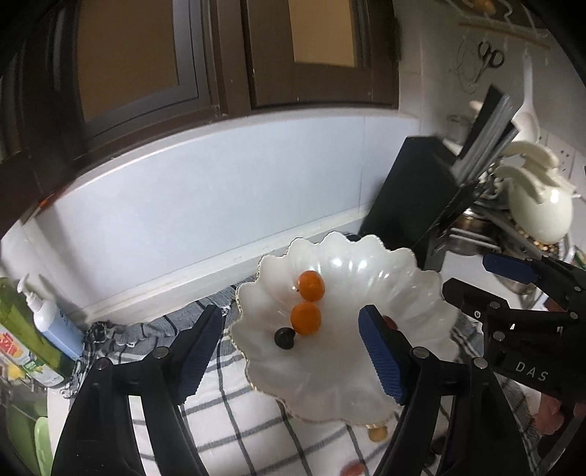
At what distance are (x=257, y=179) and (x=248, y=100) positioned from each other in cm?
13.6

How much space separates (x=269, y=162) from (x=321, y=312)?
0.230 m

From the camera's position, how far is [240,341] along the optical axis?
233 millimetres

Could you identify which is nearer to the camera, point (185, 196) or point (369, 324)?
point (369, 324)

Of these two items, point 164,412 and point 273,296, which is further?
point 273,296

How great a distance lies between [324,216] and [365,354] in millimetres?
257

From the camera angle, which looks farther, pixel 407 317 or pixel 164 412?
pixel 407 317

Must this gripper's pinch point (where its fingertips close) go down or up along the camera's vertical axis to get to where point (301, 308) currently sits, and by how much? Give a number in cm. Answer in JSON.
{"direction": "down", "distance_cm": 4.1}

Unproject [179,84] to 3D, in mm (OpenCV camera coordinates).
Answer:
(-197, -291, 284)

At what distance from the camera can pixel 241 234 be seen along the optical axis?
35.5cm

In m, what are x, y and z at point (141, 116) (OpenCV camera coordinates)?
(-0.263, -0.235, 0.282)

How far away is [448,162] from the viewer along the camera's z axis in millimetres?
221

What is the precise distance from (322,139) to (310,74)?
0.437ft

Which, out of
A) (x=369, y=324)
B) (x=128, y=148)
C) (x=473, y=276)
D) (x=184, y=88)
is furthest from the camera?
(x=473, y=276)

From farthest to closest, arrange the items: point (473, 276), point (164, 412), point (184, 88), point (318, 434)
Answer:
1. point (473, 276)
2. point (184, 88)
3. point (318, 434)
4. point (164, 412)

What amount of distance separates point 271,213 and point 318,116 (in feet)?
0.562

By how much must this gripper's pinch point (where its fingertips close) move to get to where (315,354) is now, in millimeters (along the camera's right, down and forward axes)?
(33, 101, 137)

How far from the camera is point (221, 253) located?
0.357 m

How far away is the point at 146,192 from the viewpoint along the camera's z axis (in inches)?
9.57

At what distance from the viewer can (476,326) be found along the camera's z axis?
25.6cm

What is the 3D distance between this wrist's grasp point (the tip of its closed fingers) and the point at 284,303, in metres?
0.198

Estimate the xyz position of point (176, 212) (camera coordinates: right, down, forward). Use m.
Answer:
(-0.158, -0.051, 0.281)

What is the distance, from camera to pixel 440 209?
0.246 metres

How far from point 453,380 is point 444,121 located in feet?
1.873

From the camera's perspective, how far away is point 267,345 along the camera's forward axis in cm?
26.6

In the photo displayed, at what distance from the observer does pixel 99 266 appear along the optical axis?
253mm

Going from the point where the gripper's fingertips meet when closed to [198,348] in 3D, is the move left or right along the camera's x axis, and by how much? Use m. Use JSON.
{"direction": "left", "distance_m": 0.039}
